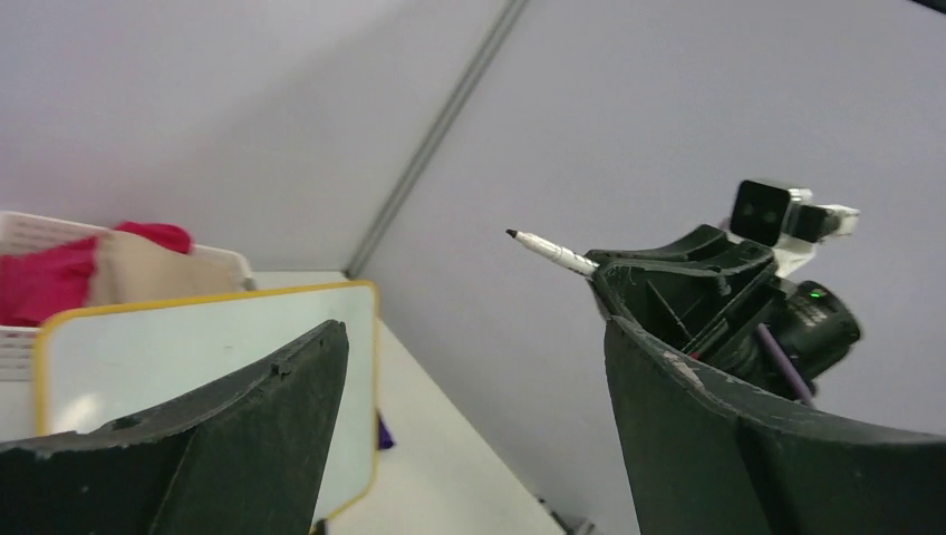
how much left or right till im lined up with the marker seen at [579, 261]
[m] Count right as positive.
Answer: 0.059
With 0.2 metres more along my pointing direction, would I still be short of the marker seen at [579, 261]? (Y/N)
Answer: N
